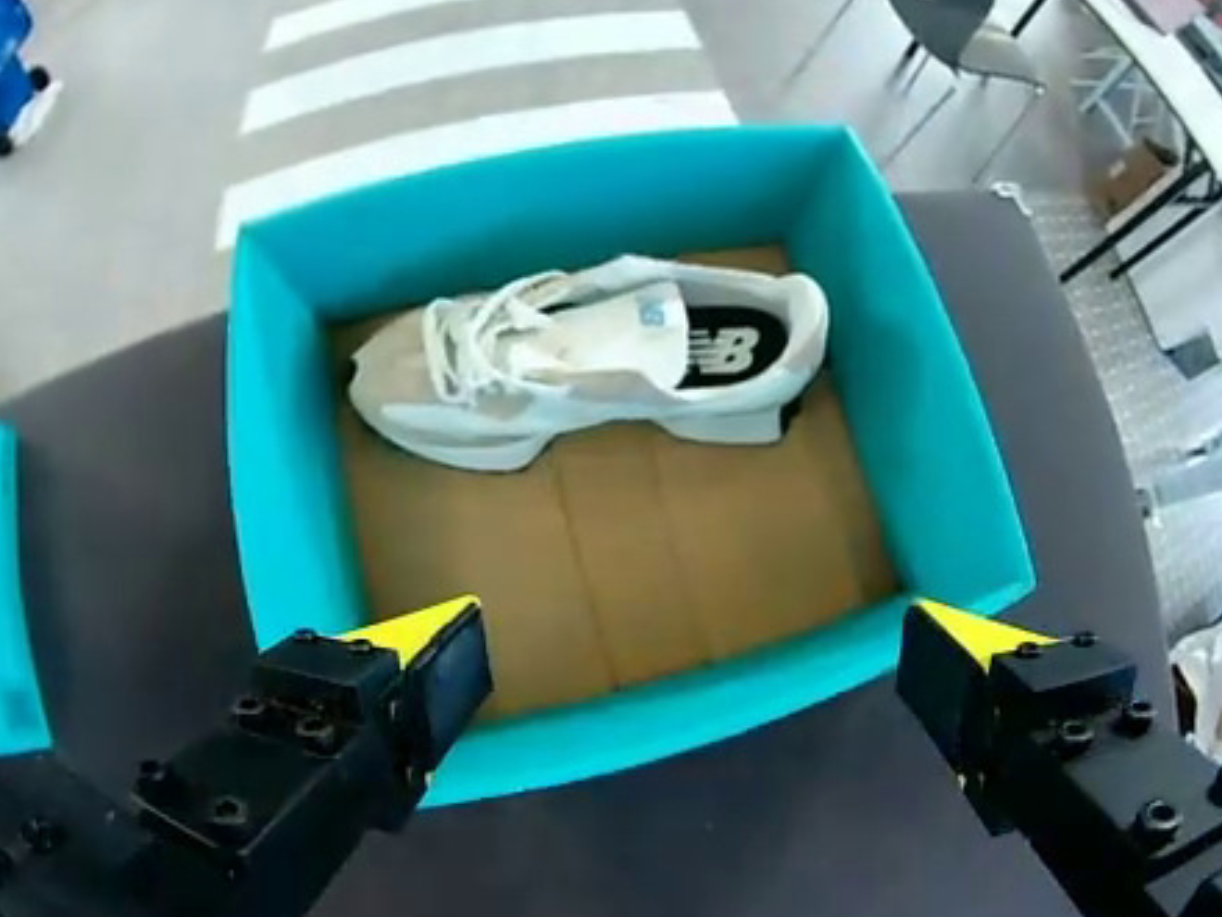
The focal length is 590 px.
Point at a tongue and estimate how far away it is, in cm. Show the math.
Pixel: (637, 332)
Endpoints: (512, 336), (687, 336)
Size in pixels = 687 − 512 = 175 px
Real size ≈ 9.5 cm
Distance from the camera = focal length × real size ÷ size in pixels = 590 × 9.5 ÷ 175 = 32.0 cm
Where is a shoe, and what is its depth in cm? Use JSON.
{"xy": [470, 351], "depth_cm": 28.9}
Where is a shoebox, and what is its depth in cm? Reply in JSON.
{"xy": [679, 590], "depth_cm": 36.1}
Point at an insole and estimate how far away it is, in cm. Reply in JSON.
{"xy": [734, 340], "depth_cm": 37.0}
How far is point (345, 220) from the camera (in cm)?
27.1
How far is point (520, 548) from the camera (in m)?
0.349
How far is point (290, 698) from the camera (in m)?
0.062
